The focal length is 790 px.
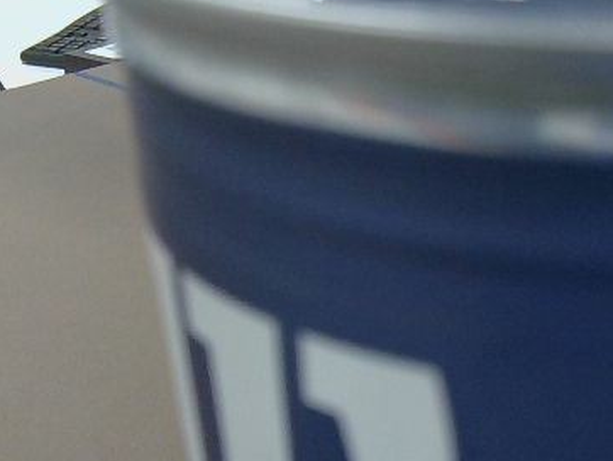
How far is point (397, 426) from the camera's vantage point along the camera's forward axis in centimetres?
15.2

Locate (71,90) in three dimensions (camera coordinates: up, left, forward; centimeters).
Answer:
(11.6, 19.5, 69.1)

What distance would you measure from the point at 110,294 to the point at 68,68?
57.9 cm

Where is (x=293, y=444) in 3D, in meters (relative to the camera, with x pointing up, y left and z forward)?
(-0.045, 0.003, 0.162)

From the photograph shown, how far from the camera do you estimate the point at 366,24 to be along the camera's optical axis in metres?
0.190

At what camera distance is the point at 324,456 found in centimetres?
15.5

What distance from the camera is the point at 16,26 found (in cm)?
127.4

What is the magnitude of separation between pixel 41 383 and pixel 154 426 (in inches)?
2.25

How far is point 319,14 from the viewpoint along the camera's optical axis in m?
0.193

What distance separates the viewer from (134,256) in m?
0.448

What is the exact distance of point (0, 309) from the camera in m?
0.393

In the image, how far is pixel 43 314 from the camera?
391 mm

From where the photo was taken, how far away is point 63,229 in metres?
0.471

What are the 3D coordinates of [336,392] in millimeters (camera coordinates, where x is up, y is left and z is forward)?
(-33, -6, 159)

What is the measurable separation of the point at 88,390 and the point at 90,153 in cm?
27.0
